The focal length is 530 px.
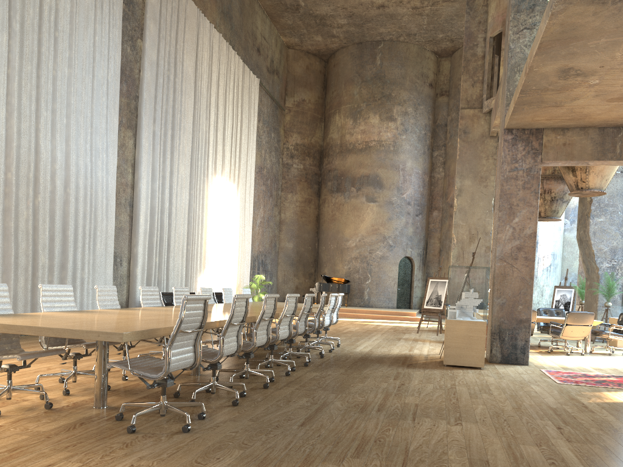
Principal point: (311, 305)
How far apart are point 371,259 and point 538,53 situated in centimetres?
1678

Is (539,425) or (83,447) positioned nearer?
(83,447)

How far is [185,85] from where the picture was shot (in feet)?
47.1

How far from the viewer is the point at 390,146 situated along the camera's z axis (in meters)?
22.6

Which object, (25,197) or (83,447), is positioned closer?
(83,447)

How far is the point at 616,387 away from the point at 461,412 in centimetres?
311

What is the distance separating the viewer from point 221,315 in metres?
5.78

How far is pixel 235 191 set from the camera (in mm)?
18086

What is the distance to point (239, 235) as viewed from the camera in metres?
18.8

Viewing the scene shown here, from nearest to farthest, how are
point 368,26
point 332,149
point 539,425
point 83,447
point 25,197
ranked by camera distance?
point 83,447 < point 539,425 < point 25,197 < point 368,26 < point 332,149

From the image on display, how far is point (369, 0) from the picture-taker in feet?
63.4

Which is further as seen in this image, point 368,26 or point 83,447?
point 368,26

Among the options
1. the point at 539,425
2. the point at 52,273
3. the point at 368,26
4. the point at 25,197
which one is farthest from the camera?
the point at 368,26

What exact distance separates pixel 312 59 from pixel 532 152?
18.0 m

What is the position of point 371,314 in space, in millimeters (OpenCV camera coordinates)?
(2309, 320, 20603)

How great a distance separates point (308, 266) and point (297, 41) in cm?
965

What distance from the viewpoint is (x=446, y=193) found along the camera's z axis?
925 inches

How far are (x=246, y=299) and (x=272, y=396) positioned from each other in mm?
1024

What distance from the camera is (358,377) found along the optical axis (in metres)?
6.76

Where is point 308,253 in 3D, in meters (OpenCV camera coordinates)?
(-0.15, -2.39, 24.62)

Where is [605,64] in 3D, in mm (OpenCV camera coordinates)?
(3401, -2788, 6181)

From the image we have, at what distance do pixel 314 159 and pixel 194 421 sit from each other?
21711 mm

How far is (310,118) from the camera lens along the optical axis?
2423 centimetres
